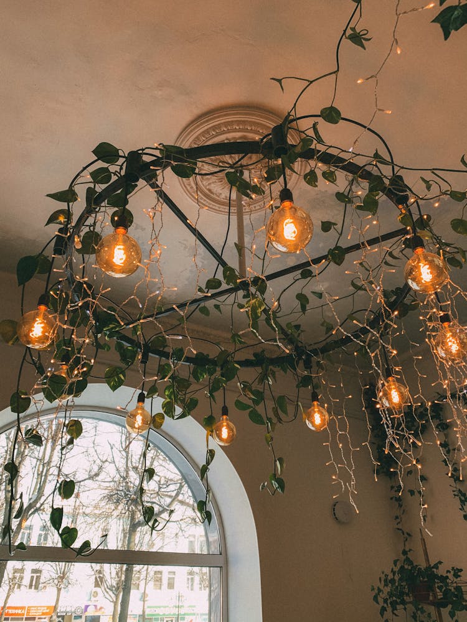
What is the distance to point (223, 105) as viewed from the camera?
1935mm

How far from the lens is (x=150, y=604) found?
118 inches

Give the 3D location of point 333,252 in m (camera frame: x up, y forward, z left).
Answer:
(0.19, 1.50, -0.32)

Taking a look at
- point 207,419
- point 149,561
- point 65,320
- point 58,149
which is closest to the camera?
point 65,320

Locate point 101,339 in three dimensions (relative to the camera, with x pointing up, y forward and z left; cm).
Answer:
(-19, 300, 85)

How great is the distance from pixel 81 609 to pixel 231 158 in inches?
107

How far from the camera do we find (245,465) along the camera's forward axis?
10.8 feet

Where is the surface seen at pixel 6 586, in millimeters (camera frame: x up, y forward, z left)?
(-1562, 2631, 1284)

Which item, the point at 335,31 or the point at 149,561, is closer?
the point at 335,31

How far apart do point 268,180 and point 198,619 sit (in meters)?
3.10

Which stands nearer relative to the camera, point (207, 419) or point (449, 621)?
point (207, 419)

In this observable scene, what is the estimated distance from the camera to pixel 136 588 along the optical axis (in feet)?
9.86

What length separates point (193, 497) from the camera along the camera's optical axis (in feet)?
11.5

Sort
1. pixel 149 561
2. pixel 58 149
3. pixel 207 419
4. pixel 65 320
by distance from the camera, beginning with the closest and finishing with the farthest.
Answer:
pixel 65 320 → pixel 207 419 → pixel 58 149 → pixel 149 561

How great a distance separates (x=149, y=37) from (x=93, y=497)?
2741mm

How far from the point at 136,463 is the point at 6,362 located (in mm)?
1204

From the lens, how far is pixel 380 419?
4062 mm

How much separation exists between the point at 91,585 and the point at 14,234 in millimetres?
2176

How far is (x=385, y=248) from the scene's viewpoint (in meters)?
2.73

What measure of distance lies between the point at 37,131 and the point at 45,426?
1914 mm

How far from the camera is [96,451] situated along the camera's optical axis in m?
3.27

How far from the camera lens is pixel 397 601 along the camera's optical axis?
10.7ft

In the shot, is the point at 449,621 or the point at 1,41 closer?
the point at 1,41
